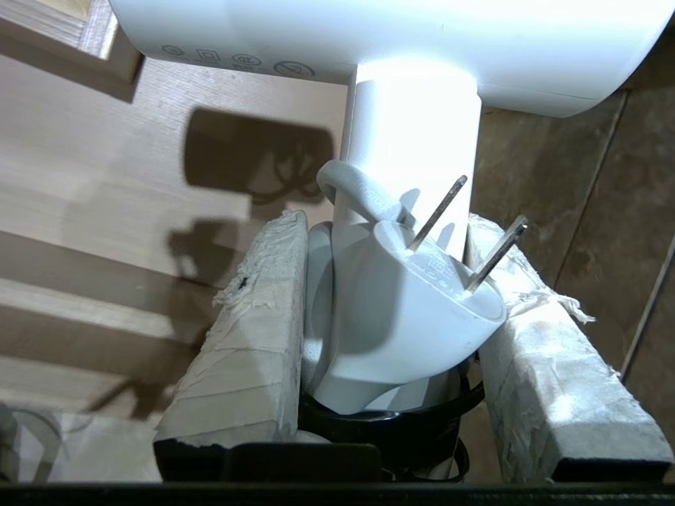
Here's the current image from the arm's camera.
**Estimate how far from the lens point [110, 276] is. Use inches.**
around 16.3 in

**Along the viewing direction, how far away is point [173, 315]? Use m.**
around 0.397 m

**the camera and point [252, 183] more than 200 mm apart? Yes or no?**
yes

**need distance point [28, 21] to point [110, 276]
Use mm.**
around 209 mm

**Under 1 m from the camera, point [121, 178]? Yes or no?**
yes

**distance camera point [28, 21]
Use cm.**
around 29.2 cm

